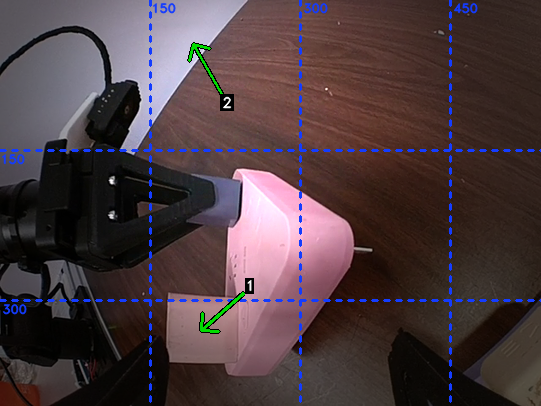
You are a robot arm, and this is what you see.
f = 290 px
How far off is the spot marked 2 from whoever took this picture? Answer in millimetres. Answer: ~441 mm
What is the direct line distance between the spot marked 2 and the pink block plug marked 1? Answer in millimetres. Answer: ~467 mm
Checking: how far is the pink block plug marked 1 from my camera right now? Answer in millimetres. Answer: ~147 mm
